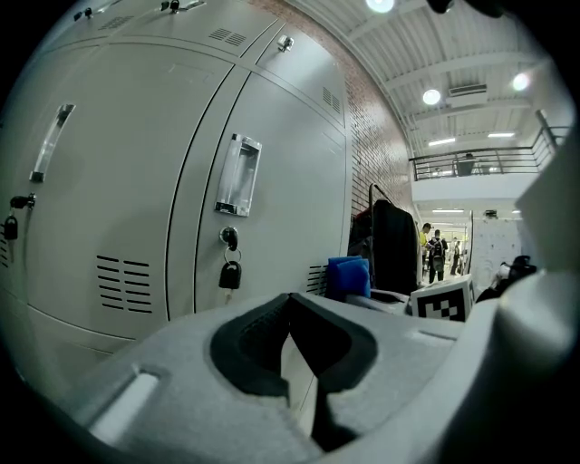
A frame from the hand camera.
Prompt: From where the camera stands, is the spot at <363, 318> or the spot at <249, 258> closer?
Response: the spot at <363, 318>

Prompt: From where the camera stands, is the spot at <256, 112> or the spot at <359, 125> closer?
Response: the spot at <256, 112>

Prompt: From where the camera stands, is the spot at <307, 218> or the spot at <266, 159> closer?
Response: the spot at <266, 159>

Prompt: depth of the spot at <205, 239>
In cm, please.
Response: 14.0 centimeters

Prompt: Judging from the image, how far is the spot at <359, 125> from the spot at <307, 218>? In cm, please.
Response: 173.8 centimeters

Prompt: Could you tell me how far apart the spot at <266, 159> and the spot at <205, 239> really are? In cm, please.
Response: 13.4 centimeters

